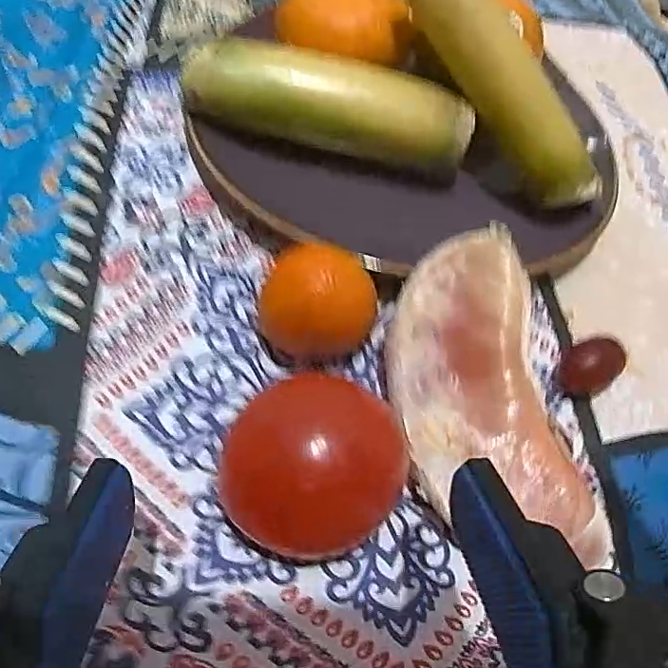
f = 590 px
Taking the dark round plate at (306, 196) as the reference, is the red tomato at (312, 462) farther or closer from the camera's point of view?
Closer
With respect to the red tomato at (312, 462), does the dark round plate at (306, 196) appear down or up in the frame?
Up
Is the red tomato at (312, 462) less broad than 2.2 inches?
Yep
